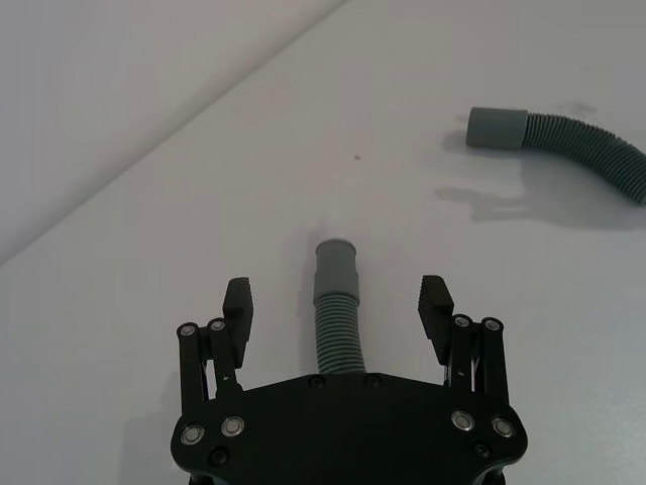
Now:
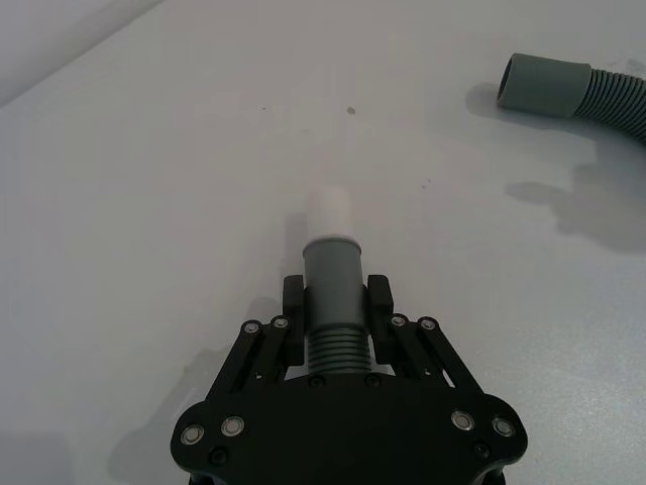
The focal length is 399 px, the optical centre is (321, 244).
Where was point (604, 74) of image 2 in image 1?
[537, 116]
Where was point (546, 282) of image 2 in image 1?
[497, 264]
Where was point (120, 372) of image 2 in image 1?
hidden
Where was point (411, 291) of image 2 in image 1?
[397, 274]
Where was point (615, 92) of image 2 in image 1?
[547, 128]
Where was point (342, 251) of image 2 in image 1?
[344, 245]
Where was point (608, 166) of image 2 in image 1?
[552, 181]
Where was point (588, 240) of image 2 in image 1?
[532, 234]
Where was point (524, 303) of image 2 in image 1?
[479, 278]
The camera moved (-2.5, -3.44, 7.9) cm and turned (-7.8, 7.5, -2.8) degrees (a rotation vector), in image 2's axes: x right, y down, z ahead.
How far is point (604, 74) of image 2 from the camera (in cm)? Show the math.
Same point in image 1: (537, 116)
Lens distortion: small
Corrected for the turn = (537, 116) rotated by (7.8, -7.5, 2.8) degrees = (490, 73)
Disparity in x = 490 - 604 = -114 px
Pixels from centre = 490 - 321 = 169 px
Depth = (focal length × move right - pixels from centre × move ahead) / disparity = (399 × (-2.5) - 169 × 7.9) / (-114) = (-997.5 - 1335.1) / (-114) = -2332.6 / (-114) = 20.5 cm
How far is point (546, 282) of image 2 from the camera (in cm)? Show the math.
Same point in image 1: (497, 264)
Lens distortion: small
Corrected for the turn = (497, 264) rotated by (7.8, -7.5, 2.8) degrees = (438, 217)
Disparity in x = 438 - 546 = -108 px
Pixels from centre = 438 - 321 = 117 px
Depth = (focal length × move right - pixels from centre × move ahead) / disparity = (399 × (-2.5) - 117 × 7.9) / (-108) = (-997.5 - 924.3) / (-108) = -1921.8 / (-108) = 17.8 cm
